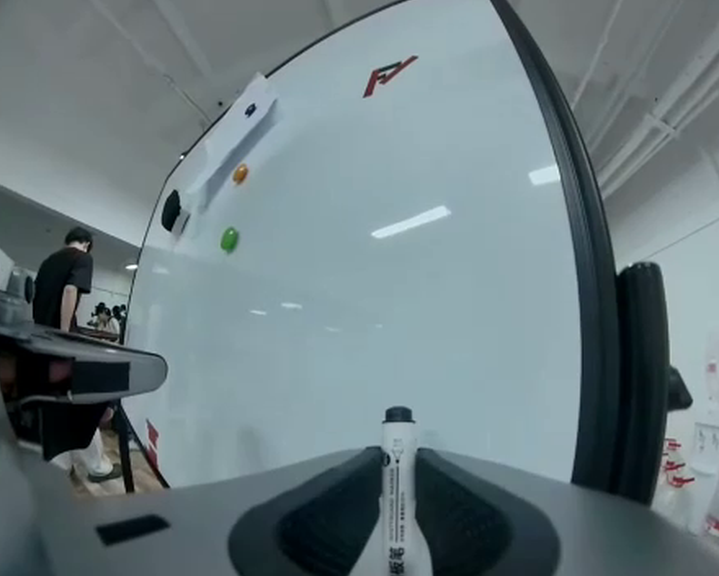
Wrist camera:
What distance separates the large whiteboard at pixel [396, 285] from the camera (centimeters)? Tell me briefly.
The camera is 15.3 centimetres from the large whiteboard at pixel [396, 285].
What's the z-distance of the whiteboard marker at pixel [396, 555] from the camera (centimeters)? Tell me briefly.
I'd say 7.2 centimetres.
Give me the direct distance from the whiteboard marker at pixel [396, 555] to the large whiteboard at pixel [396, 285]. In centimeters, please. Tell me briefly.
Best guess: 14.6 centimetres.
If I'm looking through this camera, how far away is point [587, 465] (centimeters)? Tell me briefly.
The depth is 6.5 centimetres.
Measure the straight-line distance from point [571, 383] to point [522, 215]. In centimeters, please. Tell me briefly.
The distance is about 9.4 centimetres.
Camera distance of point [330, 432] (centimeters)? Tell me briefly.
Close to 15.0 centimetres.
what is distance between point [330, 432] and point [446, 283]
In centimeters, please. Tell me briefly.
I'd say 12.3 centimetres.
